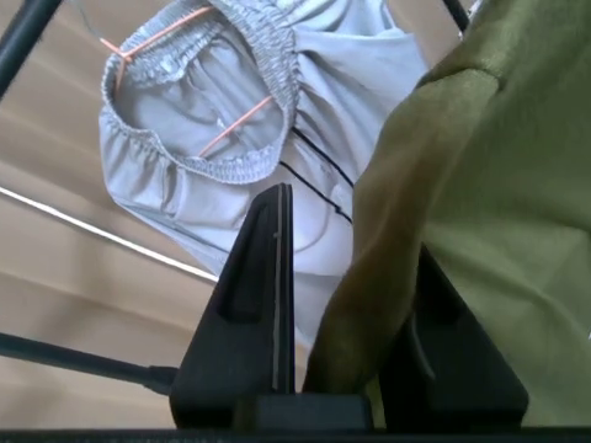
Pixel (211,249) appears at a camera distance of 65.1 centimeters.
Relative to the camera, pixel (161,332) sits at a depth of 77.6 centimeters.
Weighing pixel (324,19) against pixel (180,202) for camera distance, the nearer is pixel (324,19).
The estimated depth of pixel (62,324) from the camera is 65.0 centimeters.
